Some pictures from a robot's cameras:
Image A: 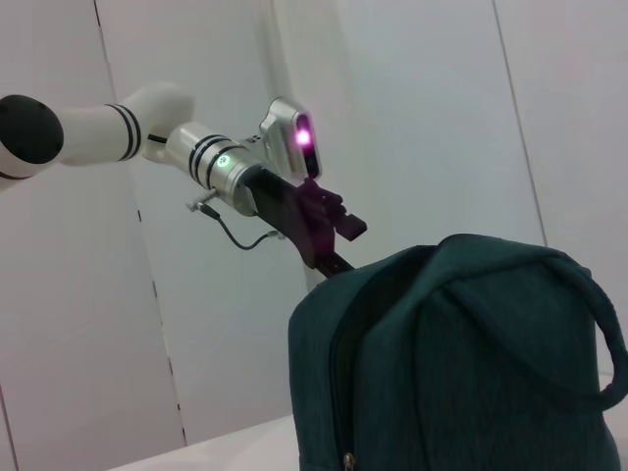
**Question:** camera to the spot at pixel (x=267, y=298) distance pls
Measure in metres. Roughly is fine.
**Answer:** 1.5 metres.

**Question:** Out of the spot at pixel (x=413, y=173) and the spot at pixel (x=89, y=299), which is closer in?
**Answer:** The spot at pixel (x=413, y=173).

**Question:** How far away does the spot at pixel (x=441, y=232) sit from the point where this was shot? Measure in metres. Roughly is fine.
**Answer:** 0.9 metres.

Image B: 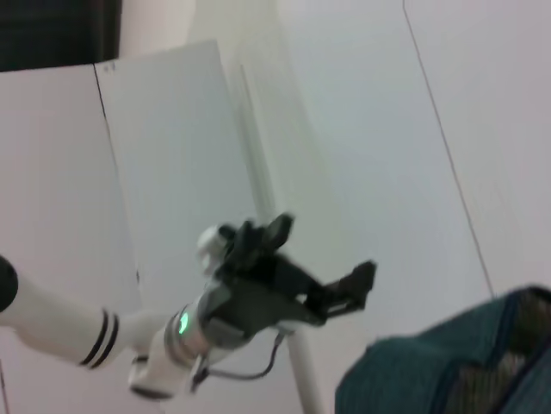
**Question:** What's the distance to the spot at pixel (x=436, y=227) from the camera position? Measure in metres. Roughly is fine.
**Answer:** 0.8 metres.

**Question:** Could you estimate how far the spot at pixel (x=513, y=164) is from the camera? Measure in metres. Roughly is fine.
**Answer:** 0.6 metres.

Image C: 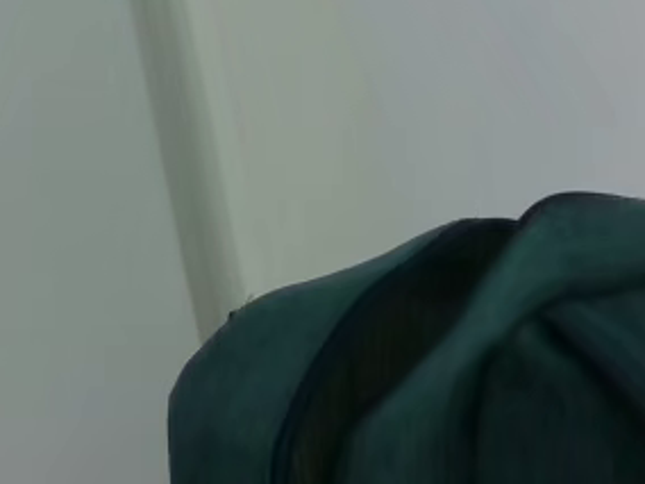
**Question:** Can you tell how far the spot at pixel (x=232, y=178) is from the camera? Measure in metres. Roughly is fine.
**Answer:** 1.3 metres.

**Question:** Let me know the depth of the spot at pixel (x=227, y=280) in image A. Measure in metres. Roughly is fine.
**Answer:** 1.4 metres.

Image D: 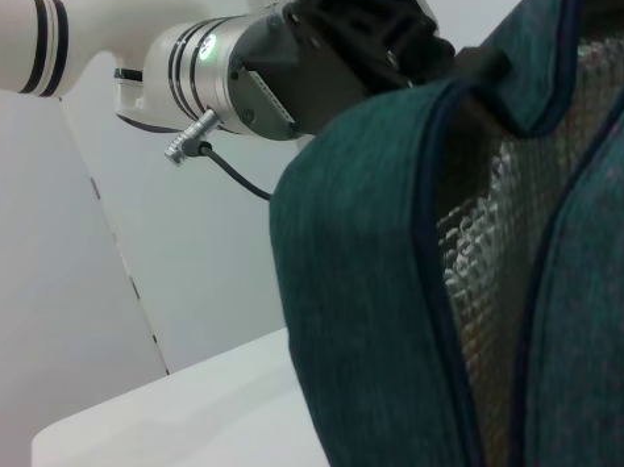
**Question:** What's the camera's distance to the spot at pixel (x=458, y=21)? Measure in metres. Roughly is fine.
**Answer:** 0.8 metres.

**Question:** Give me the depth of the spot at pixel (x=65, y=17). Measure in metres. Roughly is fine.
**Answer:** 0.5 metres.

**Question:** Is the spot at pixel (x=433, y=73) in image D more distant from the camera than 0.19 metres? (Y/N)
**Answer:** Y.

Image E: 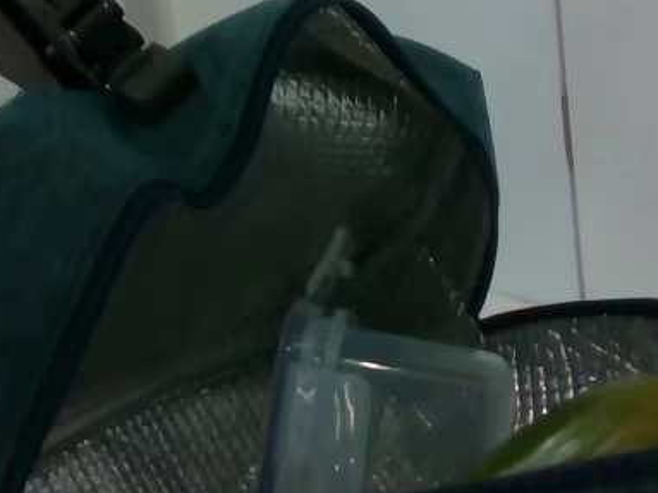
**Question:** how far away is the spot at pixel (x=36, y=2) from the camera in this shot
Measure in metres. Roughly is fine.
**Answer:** 0.3 metres.

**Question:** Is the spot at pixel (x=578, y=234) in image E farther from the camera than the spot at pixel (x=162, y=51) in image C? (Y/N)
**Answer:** N.

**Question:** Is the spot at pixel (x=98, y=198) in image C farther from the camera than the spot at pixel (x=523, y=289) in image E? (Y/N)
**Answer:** Y.

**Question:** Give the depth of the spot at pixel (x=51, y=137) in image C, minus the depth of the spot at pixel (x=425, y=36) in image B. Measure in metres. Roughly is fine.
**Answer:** 0.7 metres.

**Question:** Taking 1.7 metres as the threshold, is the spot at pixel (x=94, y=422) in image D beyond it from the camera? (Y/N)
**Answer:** N.

